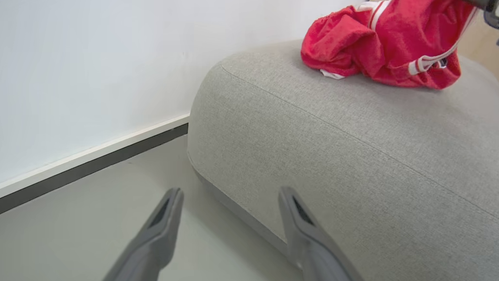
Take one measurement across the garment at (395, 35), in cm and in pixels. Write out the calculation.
True span: about 19.7 cm
Opposite edges: (308, 30), (458, 40)
Apparent span = sqrt((458 - 308)^2 + (40 - 30)^2) = 150 px
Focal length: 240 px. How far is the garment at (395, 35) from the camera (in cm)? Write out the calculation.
Distance from the camera = focal length * true span / apparent span = 240 * 19.7 / 150 = 31.5 cm
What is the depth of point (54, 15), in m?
0.379
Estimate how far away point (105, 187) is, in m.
0.588
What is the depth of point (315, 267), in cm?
7.2
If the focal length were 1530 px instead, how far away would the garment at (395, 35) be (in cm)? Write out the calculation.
Distance from the camera = focal length * true span / apparent span = 1530 * 19.7 / 150 = 200.9 cm
